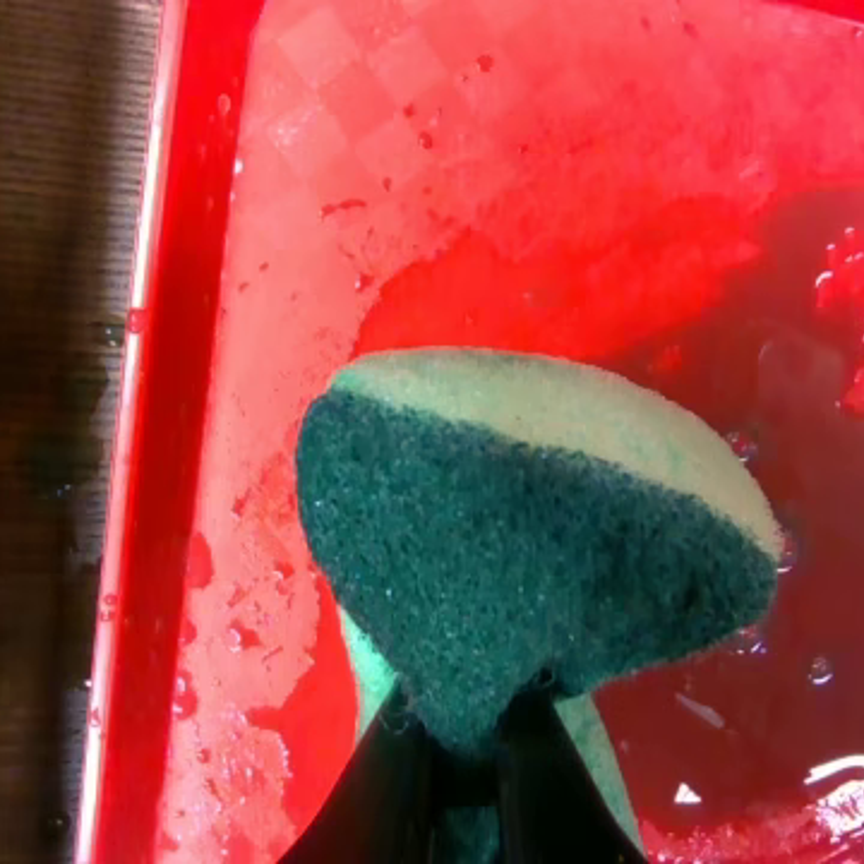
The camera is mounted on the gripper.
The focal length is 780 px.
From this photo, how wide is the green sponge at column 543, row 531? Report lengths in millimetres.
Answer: My estimate is 49 millimetres.
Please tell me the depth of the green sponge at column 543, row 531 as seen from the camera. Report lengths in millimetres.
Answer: The depth is 81 millimetres.
